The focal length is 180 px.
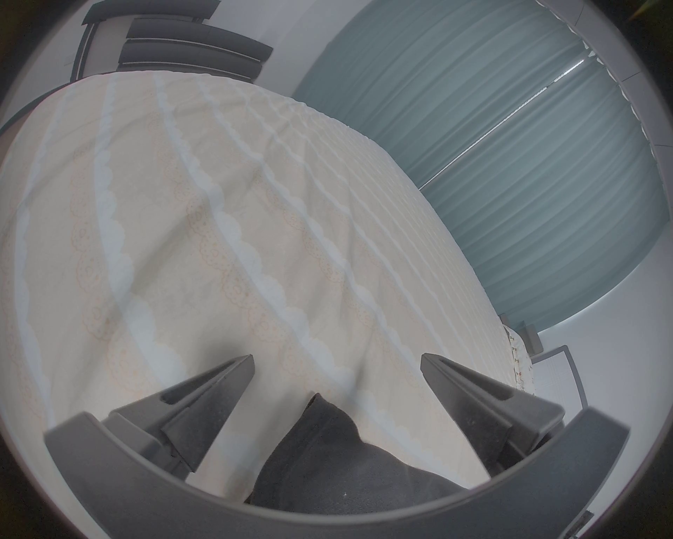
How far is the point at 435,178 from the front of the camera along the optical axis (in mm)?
1160

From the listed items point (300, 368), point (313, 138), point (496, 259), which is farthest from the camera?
point (496, 259)

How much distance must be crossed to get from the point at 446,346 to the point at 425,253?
0.211 metres

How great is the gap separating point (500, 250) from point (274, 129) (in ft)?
5.246

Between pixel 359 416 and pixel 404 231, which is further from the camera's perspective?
pixel 404 231

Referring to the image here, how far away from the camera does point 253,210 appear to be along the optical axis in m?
0.143

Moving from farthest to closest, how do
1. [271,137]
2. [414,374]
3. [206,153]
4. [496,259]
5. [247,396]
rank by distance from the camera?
[496,259]
[271,137]
[414,374]
[206,153]
[247,396]

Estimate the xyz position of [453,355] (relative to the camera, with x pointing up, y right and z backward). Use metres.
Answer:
(-0.143, 0.197, -0.253)

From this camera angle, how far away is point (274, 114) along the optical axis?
0.276m

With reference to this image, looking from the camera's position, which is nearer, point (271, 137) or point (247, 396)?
point (247, 396)

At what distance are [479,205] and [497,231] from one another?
0.236 m

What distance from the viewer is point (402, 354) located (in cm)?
17.6

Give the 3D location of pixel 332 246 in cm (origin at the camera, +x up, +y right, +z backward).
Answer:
(2.4, -0.3, -18.6)

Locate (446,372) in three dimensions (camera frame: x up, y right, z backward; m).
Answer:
(-0.047, 0.051, -0.069)

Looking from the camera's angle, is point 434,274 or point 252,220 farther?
point 434,274

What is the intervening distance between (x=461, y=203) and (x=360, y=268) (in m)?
1.379

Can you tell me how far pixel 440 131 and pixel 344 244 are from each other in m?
1.453

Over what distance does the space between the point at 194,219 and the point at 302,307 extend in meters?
0.100

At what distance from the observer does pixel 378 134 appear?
1.231 meters

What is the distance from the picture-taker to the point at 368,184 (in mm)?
368

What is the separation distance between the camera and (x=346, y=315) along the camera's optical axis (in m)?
0.154

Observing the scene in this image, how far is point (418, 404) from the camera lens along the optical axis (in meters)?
0.154

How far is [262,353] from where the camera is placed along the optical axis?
98 millimetres
